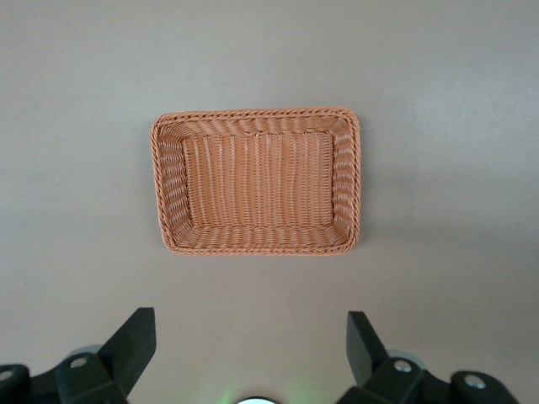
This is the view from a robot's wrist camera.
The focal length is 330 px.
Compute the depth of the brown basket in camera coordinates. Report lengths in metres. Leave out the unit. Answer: 0.60
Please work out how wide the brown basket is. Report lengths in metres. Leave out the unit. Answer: 0.24
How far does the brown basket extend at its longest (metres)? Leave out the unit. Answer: 0.34
